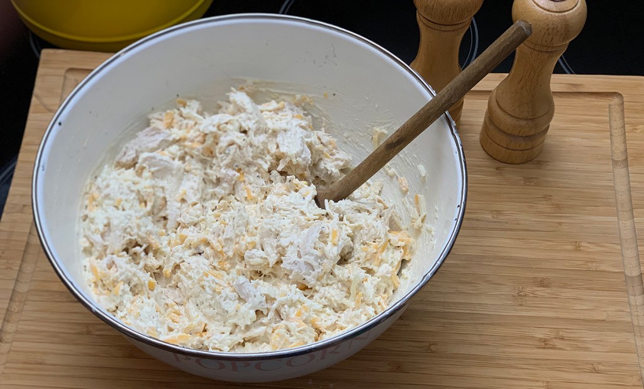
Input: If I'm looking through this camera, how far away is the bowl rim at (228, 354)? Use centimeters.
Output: ~51.3 centimeters
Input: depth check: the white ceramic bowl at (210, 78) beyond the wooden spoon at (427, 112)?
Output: yes
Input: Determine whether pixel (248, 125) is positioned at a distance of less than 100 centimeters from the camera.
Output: yes
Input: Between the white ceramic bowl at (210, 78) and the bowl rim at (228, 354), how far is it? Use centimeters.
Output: ~23.9 centimeters
